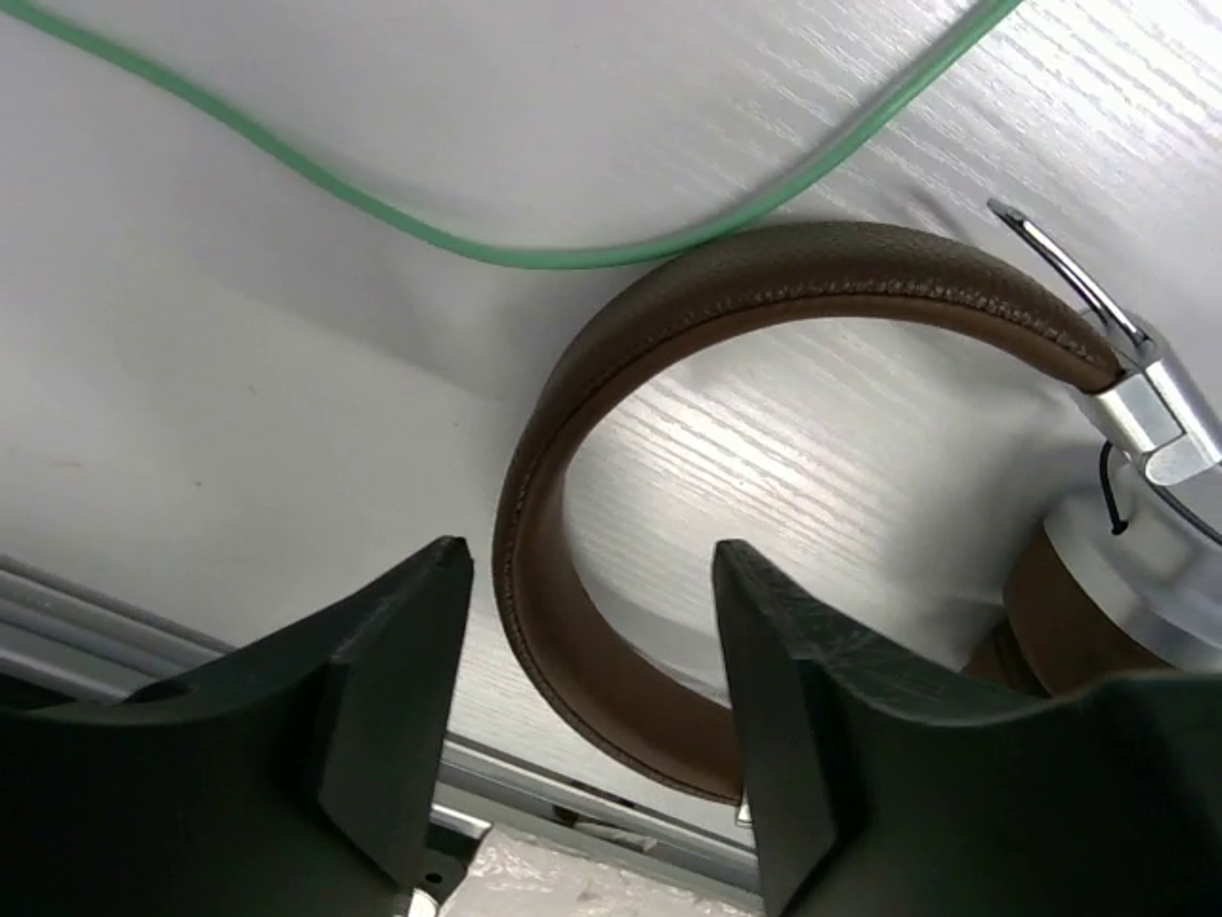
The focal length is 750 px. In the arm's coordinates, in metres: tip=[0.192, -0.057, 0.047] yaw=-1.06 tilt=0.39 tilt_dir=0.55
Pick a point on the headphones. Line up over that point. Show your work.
Headphones: at (1114, 591)
Where the gripper would land: (595, 458)
Offset right in the image: about 0.107 m
Offset up in the image: about -0.008 m
Image right, in the arm's axes = (cos(yaw), sin(yaw)) = (cos(-1.06), sin(-1.06)) = (0.489, -0.872)
Image up, in the arm's axes = (-sin(yaw), cos(yaw)) = (0.872, 0.489)
Move = offset right * image right + offset up * image up = 0.107 * (0.489, -0.872) + (-0.008) * (0.872, 0.489) = (0.045, -0.097) m
Goal = tip + move = (0.192, -0.057) + (0.045, -0.097) = (0.237, -0.154) m
Length of the move = sqrt(0.045^2 + (-0.097)^2) = 0.107 m
Lined up to begin with (within 0.02 m)? 0.107 >= 0.02, so no
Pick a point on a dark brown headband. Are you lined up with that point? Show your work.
Dark brown headband: at (760, 277)
Where the gripper would land: (595, 458)
Offset right in the image: about 0.031 m
Offset up in the image: about 0.054 m
Image right, in the arm's axes = (cos(yaw), sin(yaw)) = (cos(-1.06), sin(-1.06)) = (0.489, -0.872)
Image up, in the arm's axes = (-sin(yaw), cos(yaw)) = (0.872, 0.489)
Move = offset right * image right + offset up * image up = 0.031 * (0.489, -0.872) + 0.054 * (0.872, 0.489) = (0.062, -0.001) m
Goal = tip + move = (0.192, -0.057) + (0.062, -0.001) = (0.254, -0.058) m
Length of the move = sqrt(0.062^2 + (-0.001)^2) = 0.062 m
Lined up (within 0.02 m)? 0.062 >= 0.02, so no
